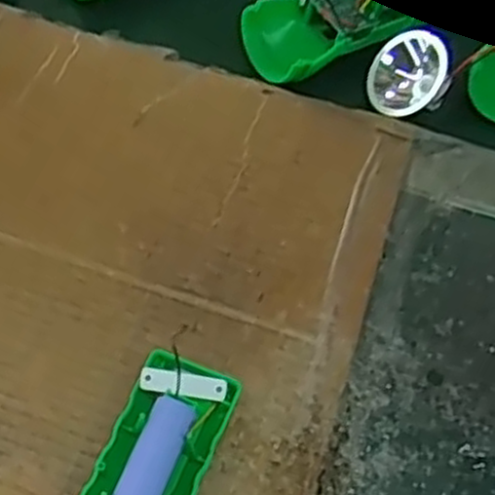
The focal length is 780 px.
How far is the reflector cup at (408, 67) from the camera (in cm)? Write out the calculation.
Opposite edges: (408, 30), (408, 116)
True size ≈ 4.6 cm
Size in pixels = 116 - 30 = 86 px
Depth = focal length * true size / size in pixels = 780 * 4.6 / 86 = 41.7 cm
